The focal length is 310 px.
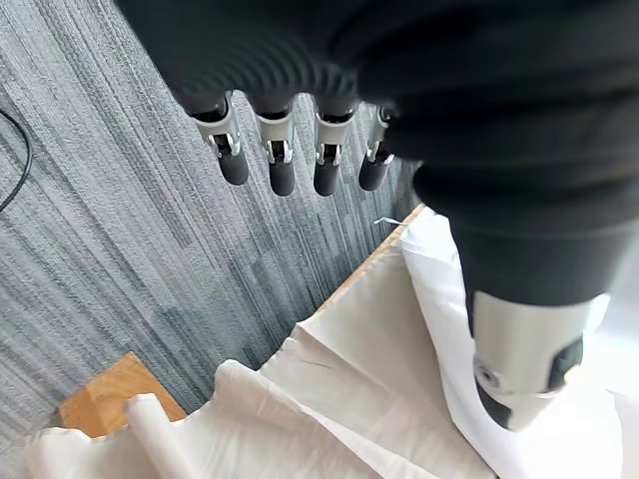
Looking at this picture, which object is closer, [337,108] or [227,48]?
[227,48]

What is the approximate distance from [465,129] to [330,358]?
0.34m

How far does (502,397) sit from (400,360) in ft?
0.91

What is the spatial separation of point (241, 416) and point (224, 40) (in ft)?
1.13

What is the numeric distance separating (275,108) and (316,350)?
1.025 feet

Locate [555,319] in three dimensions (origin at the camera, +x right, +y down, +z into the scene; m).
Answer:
(0.045, 0.012, 0.062)

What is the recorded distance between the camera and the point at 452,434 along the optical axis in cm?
28.6

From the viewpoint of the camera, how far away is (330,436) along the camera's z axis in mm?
288

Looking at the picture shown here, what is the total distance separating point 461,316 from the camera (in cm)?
32.7

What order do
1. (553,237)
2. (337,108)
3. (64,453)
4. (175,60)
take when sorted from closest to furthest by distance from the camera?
(553,237)
(175,60)
(337,108)
(64,453)

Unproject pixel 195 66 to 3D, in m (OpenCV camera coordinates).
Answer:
(-0.031, -0.046, 0.075)

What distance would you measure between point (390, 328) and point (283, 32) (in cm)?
35.7

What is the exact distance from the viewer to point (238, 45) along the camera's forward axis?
67mm

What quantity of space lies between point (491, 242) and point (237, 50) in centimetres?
6.6

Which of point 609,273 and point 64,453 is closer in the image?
point 609,273

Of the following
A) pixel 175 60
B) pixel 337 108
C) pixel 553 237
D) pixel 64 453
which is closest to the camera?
pixel 553 237

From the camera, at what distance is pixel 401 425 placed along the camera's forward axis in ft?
0.97

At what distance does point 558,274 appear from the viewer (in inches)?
2.17

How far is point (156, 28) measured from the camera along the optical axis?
66mm

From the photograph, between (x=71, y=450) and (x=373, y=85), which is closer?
(x=373, y=85)

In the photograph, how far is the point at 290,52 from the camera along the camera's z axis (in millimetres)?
66

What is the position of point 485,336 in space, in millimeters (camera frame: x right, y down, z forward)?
(38, 19, 74)

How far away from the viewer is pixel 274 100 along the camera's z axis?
9.9cm
